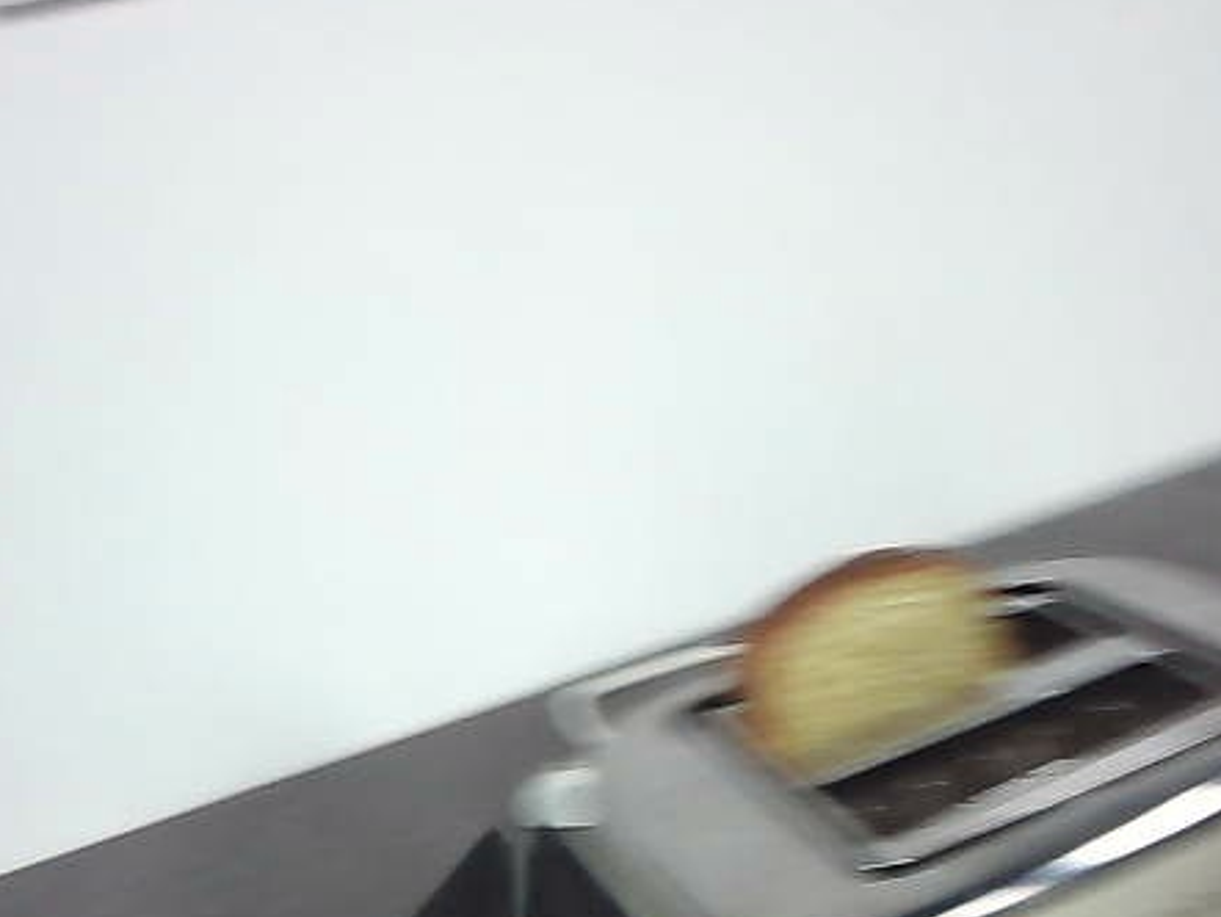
Measure longest side of the bread at 871,655. Tell me briefly. Answer: Probably 9.7 cm.
Before I do anything, I need to know how wide the bread at 871,655 is. Answer in a sentence. Answer: I'd say 6.4 cm.
